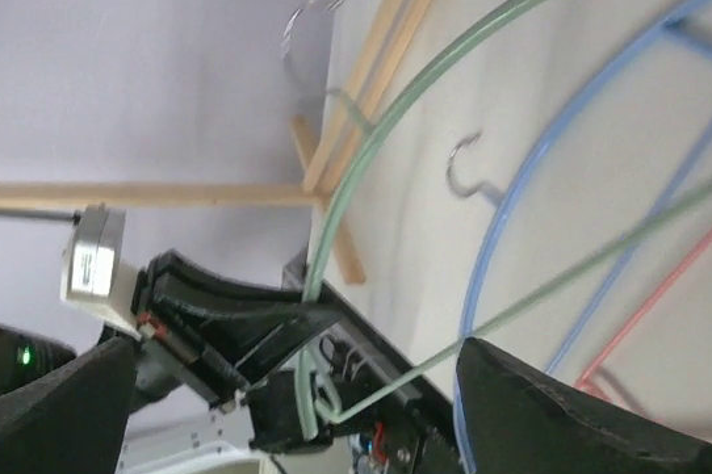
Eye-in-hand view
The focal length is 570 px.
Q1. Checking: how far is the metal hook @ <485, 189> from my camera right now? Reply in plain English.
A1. 471 millimeters from the camera.

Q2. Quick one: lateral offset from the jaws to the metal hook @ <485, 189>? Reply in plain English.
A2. About 154 millimeters to the right.

